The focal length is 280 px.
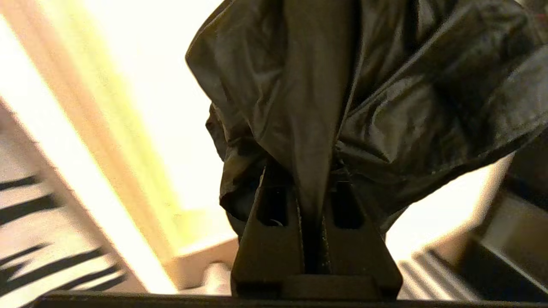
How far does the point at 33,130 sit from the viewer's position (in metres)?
0.285

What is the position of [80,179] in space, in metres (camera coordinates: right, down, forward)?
(-0.241, 0.029, 0.335)

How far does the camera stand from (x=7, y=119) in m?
0.269

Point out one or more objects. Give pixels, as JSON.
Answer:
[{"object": "umbrella", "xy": [384, 85]}]

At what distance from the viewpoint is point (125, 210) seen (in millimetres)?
388

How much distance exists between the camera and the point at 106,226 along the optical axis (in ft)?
1.213

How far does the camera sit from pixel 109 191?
1.208ft

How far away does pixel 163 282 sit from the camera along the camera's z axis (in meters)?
0.474

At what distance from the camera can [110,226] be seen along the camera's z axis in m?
0.375

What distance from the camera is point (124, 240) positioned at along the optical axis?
15.71 inches

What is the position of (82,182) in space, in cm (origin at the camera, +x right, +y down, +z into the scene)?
(-24.0, 3.3, 33.9)
